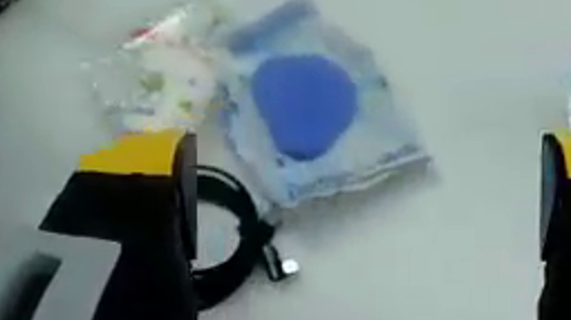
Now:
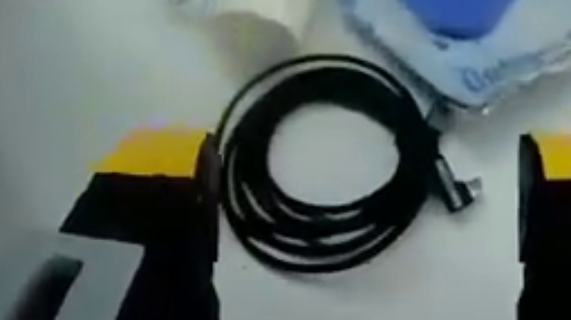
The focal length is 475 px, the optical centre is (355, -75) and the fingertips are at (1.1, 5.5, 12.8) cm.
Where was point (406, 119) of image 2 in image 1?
[248, 215]
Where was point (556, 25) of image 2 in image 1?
[371, 152]
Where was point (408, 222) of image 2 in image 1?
[235, 289]
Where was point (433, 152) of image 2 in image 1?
[264, 239]
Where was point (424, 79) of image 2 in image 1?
[264, 188]
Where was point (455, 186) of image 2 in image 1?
[275, 265]
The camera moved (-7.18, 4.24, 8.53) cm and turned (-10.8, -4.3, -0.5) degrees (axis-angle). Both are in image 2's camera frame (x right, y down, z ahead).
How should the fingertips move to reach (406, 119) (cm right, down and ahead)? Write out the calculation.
Match in image 1: (248, 215)
Lens distortion: too large to triangulate
Depth ≈ 20.1 cm
Right of the camera ≈ 2.3 cm
Down from the camera ≈ 8.8 cm
Offset = (right, down, depth) − fingertips = (2.3, 8.8, 20.1) − (1.1, 5.5, 12.8) = (1.2, 3.3, 7.3) cm
Between the fingers? no
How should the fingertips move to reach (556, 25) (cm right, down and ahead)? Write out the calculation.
Match in image 1: (371, 152)
Lens distortion: too large to triangulate
Depth ≈ 22.6 cm
Right of the camera ≈ 10.4 cm
Down from the camera ≈ 5.2 cm
Offset = (right, down, depth) − fingertips = (10.4, 5.2, 22.6) − (1.1, 5.5, 12.8) = (9.3, -0.3, 9.8) cm
Between the fingers? no
